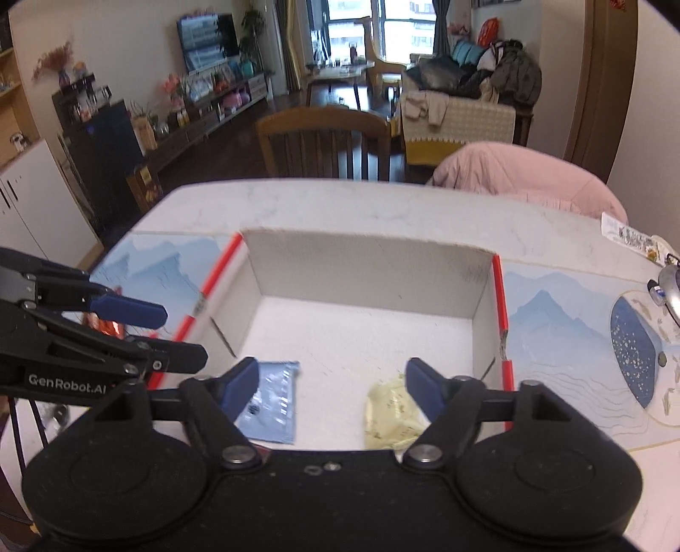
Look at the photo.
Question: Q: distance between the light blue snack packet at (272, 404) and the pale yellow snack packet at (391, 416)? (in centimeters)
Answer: about 11.8 centimeters

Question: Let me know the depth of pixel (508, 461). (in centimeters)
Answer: about 4.8 centimeters

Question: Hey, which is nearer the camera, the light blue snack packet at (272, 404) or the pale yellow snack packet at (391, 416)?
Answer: the pale yellow snack packet

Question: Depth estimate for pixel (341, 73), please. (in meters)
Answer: about 2.850 meters

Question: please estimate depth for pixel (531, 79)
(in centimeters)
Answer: about 125.6 centimeters

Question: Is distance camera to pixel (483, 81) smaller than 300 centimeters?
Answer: yes

